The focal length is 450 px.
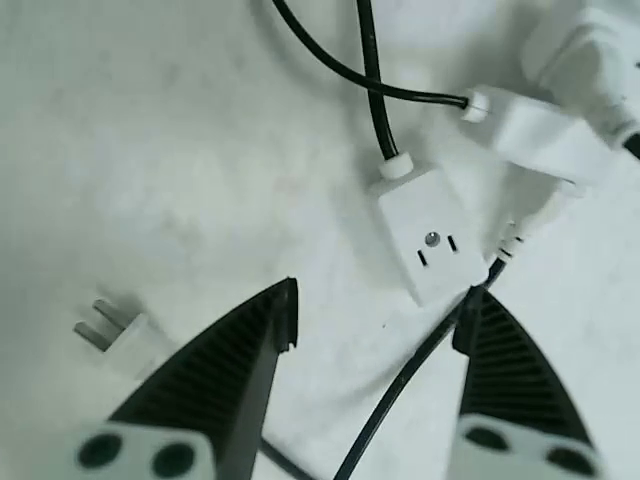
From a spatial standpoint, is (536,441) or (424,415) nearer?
(536,441)

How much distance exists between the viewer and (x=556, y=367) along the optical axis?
0.650ft

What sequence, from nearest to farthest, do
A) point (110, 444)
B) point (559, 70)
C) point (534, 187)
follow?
point (110, 444), point (559, 70), point (534, 187)

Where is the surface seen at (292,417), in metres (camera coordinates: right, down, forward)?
(-0.016, 0.076, 0.193)

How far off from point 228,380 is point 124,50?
0.415 ft

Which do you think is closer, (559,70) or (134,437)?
(134,437)

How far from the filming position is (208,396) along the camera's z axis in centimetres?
8.8

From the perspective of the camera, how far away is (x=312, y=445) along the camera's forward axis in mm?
197

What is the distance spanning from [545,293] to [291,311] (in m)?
0.119

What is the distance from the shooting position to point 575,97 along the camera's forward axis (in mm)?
139

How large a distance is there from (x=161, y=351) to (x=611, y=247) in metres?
0.189

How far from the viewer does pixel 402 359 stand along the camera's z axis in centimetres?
19.1

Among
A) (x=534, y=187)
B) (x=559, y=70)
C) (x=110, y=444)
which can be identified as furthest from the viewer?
(x=534, y=187)

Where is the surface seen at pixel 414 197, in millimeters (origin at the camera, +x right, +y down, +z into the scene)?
(30, -15, 157)

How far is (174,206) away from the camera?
170 mm

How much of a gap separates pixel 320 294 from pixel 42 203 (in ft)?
0.358

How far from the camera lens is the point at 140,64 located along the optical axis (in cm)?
16.0

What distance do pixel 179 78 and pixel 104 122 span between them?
0.031 m

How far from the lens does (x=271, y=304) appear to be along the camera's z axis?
0.121 meters

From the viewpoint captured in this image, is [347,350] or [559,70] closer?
[559,70]

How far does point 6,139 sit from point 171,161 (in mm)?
58

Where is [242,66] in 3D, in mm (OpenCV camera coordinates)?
(-31, -63, 162)

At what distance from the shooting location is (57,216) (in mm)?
168
